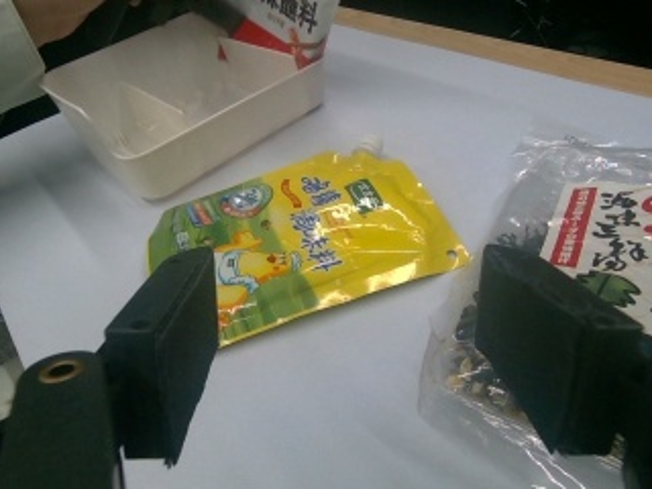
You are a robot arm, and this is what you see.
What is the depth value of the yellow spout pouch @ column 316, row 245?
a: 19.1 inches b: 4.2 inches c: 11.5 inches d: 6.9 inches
c

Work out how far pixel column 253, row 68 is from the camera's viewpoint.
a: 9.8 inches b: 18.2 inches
b

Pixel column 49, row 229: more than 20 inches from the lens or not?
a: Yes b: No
b

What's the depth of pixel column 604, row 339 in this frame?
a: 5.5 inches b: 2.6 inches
b

